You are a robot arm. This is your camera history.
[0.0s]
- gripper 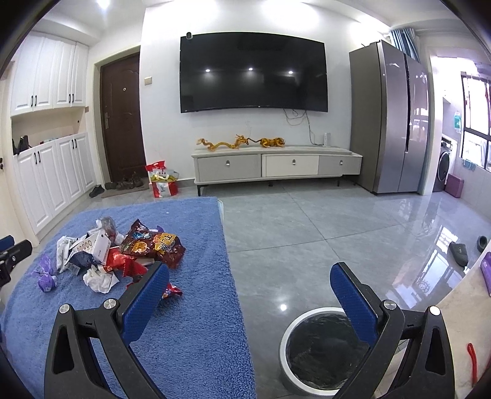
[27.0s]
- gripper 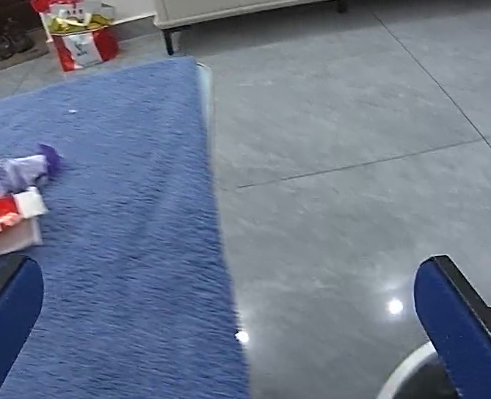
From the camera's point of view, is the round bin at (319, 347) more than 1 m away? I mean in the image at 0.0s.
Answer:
no
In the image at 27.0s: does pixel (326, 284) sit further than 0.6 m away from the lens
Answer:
yes
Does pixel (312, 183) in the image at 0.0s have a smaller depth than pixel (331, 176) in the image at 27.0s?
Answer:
no
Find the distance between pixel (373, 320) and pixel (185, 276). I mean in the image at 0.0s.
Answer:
~0.29 m
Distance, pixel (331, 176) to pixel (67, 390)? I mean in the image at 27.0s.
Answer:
~0.87 m
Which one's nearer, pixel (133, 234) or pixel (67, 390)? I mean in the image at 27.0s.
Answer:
pixel (67, 390)
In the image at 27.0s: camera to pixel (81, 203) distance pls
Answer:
~0.34 m
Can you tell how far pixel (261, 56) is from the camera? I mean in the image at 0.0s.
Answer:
~1.45 m
